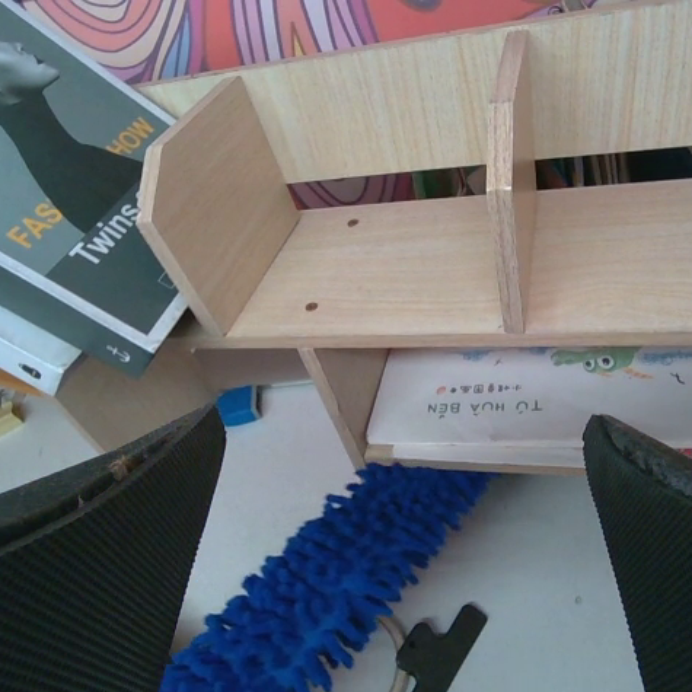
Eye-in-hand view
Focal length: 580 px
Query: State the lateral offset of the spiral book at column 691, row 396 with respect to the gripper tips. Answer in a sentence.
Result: Measured left/right from the fingertips, the spiral book at column 691, row 396 sits 19.1 cm to the right.
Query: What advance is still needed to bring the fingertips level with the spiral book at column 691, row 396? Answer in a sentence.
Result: Projected onto the approach axis, the distance from the fingertips to the spiral book at column 691, row 396 comes to 14.8 cm.
